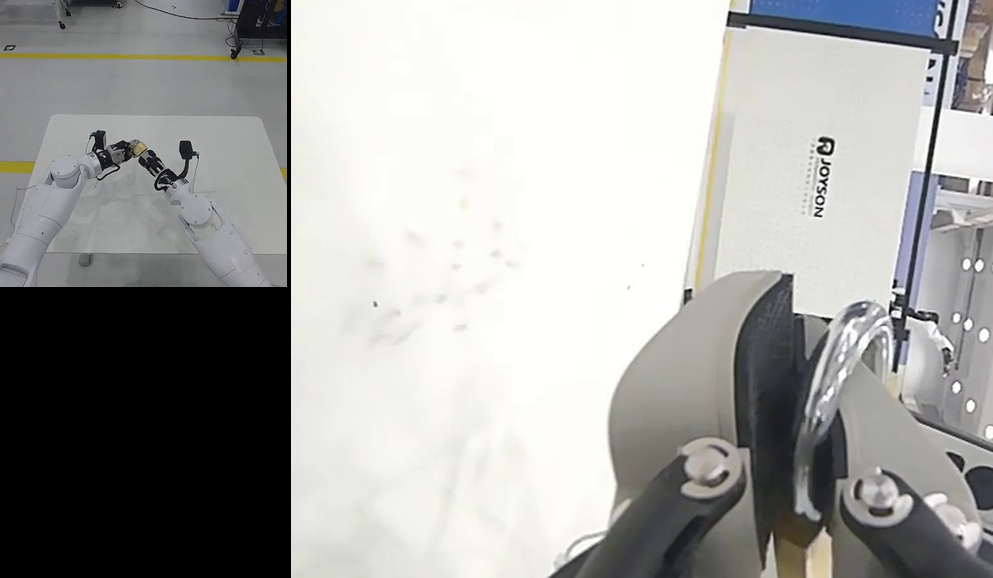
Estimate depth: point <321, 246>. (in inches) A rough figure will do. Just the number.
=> 9
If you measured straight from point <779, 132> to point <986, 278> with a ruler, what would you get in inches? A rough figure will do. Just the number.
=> 307
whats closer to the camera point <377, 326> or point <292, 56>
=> point <292, 56>
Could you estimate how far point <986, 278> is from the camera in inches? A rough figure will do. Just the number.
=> 361
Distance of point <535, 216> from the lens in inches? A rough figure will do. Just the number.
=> 14
